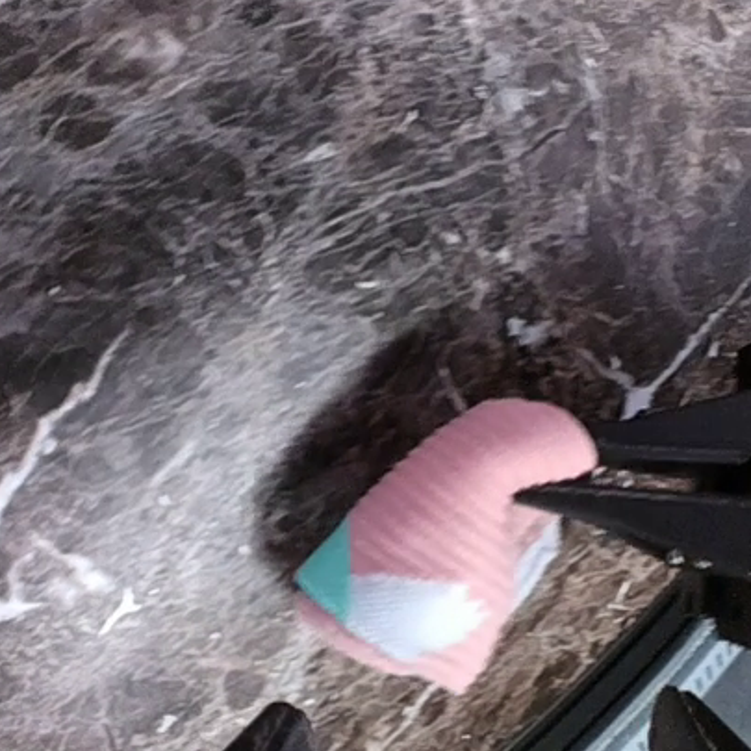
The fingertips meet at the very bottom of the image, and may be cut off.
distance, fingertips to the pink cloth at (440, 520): 0.069 m
